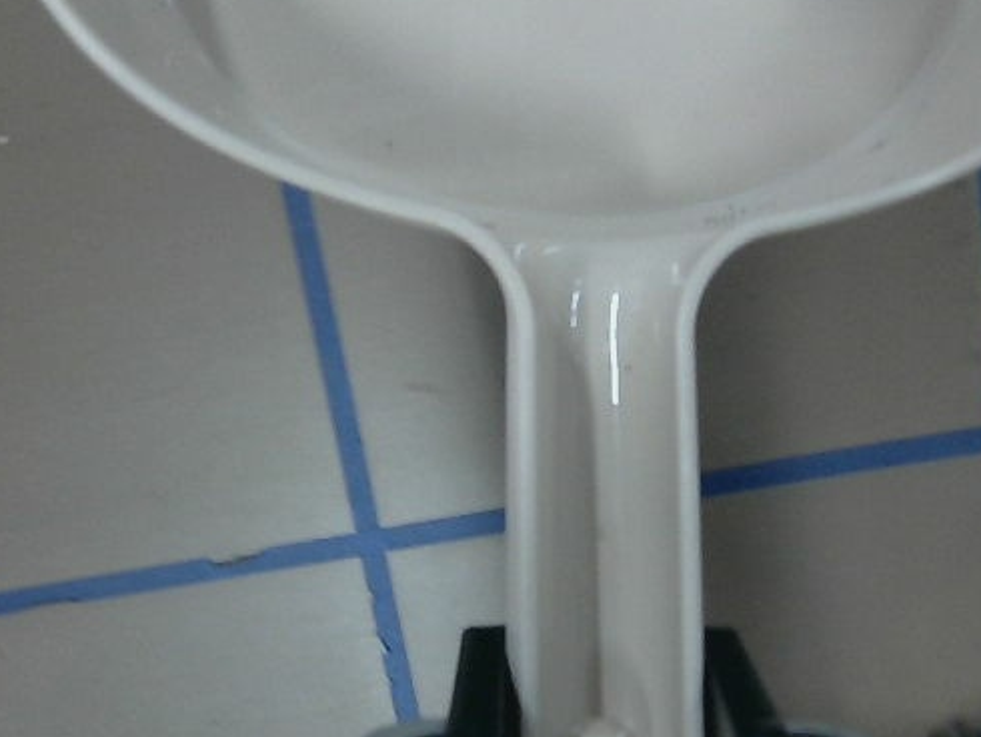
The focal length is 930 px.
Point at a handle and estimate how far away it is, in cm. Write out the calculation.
Position in the image: (603, 463)
Edges: (509, 576), (699, 576)
Span in the image = 699 − 509 = 190 px
Real span ≈ 3.0 cm
Depth = focal length × real span / span in the image = 930 × 3.0 / 190 = 14.7 cm
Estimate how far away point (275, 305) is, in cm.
33.8
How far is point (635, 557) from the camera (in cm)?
15.2
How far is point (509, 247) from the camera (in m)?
0.155
